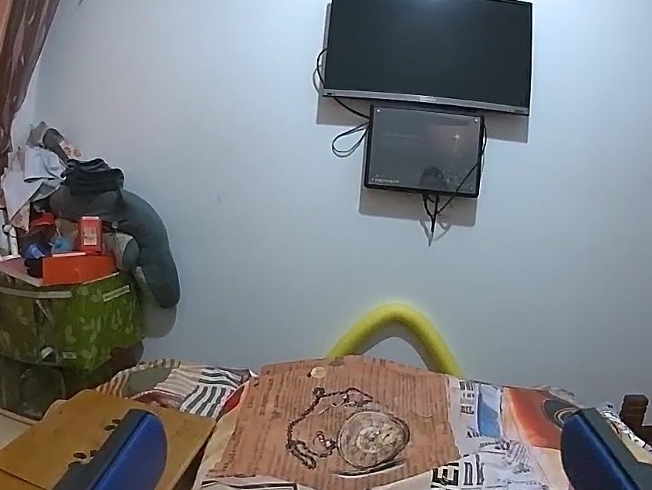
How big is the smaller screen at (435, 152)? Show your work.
True span ~ 39.1 cm
Edge pixels: (367, 146), (480, 156)
Apparent span = sqrt((480 - 367)**2 + (156 - 146)**2) = 113 px
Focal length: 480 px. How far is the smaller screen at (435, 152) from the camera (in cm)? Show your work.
Distance from the camera = focal length * true span / apparent span = 480 * 39.1 / 113 = 166.1 cm
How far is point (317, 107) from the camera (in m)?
1.645
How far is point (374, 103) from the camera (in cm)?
157.1
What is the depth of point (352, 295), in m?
1.751
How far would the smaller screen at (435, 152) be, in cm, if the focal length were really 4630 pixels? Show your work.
Distance from the camera = focal length * true span / apparent span = 4630 * 39.1 / 113 = 1602.1 cm
